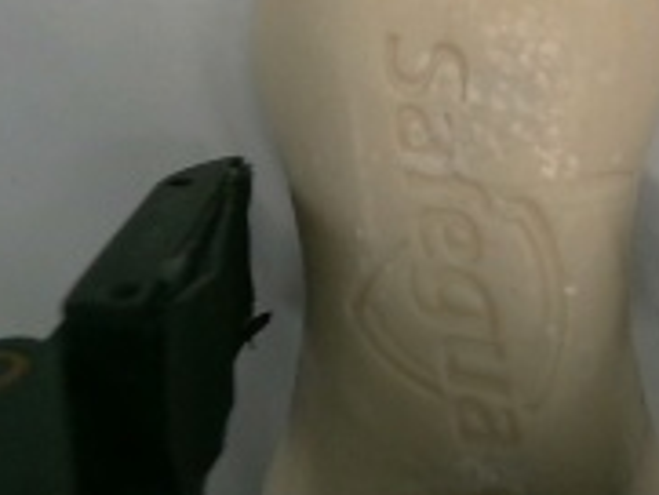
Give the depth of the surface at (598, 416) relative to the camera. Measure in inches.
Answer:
The camera is 3.3 in from the surface at (598, 416).
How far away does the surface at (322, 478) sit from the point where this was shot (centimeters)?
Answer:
The depth is 9.4 cm.
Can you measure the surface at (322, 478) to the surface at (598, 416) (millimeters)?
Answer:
Close to 32 mm.
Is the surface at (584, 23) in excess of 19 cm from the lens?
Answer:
no
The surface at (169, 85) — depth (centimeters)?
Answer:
Looks like 11.8 cm.
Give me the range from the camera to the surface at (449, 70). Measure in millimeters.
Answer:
Around 82 mm.
